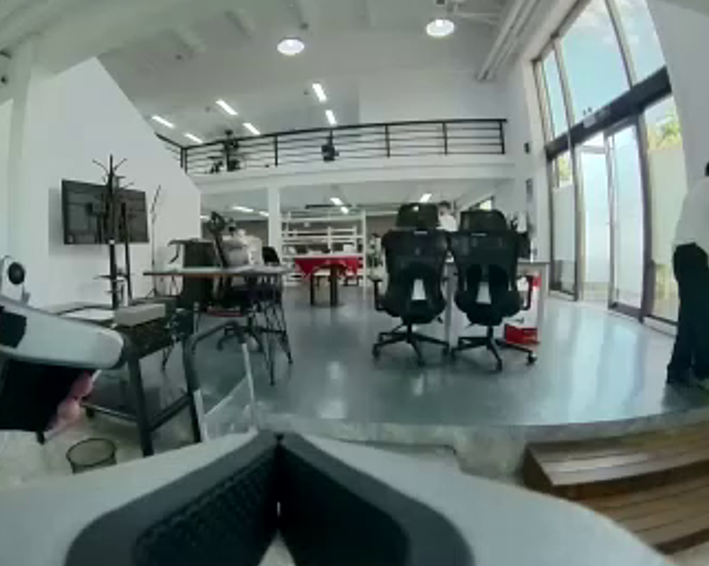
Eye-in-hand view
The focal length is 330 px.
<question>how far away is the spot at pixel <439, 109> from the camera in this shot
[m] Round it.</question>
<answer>7.02 m.</answer>
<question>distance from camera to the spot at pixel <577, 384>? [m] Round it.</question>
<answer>2.07 m.</answer>
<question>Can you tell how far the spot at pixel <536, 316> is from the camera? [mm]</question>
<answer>3073 mm.</answer>
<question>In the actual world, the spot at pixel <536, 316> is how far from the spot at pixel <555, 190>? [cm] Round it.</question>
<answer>386 cm.</answer>
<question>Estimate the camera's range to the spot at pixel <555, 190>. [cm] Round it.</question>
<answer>574 cm.</answer>
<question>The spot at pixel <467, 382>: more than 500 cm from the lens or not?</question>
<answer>No.</answer>
